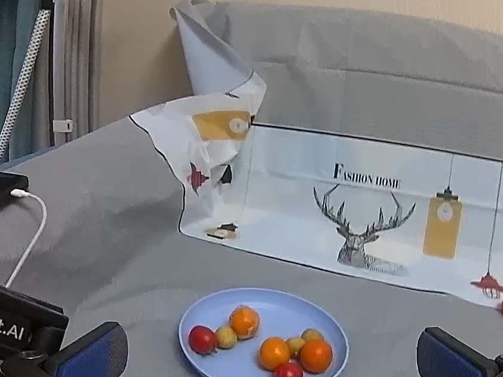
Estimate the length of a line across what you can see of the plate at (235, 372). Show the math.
Real size ≈ 19.6 cm
Opposite edges: (179, 331), (347, 358)
Apparent size = sqrt((347 - 179)^2 + (358 - 331)^2) = 170 px
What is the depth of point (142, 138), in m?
0.692
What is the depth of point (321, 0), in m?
0.911
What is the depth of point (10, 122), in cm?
80.4
